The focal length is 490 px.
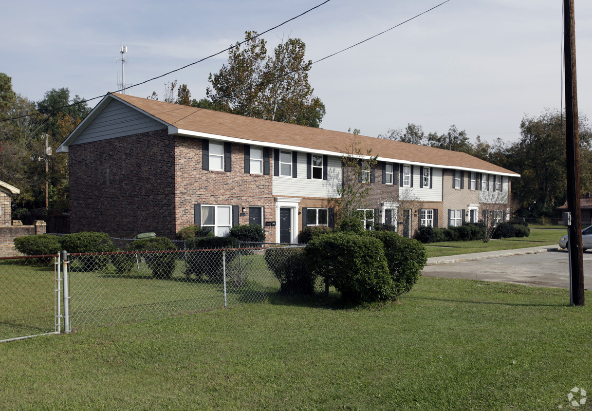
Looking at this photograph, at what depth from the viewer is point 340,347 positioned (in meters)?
6.84

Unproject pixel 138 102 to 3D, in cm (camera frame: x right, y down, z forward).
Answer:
(-727, -476, 2256)

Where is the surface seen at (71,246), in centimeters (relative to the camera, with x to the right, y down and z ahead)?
(-733, 134, 1593)

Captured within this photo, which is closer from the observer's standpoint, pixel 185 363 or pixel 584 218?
pixel 185 363

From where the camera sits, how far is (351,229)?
49.3 feet

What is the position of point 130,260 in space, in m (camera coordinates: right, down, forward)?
(-4.85, 1.61, 14.32)

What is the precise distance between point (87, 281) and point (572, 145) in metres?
12.1

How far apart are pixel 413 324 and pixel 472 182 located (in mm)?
33349

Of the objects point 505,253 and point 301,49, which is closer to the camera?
point 505,253

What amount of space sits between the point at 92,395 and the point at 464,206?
3601cm

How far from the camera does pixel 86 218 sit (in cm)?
2462

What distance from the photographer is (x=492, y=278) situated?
1490cm

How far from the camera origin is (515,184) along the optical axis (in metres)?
67.2

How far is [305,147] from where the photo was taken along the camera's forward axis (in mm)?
24406

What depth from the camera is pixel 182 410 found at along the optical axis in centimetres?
470

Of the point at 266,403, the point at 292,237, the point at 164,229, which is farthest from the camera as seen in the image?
the point at 292,237

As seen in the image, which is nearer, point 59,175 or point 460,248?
point 460,248

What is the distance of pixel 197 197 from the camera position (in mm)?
20625

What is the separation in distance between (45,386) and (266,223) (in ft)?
59.0

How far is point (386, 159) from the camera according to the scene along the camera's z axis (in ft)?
95.6

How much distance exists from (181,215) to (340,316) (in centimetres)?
1242

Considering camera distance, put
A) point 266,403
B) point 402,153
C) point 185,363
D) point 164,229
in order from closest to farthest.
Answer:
point 266,403
point 185,363
point 164,229
point 402,153

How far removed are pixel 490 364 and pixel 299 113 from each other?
39.1m
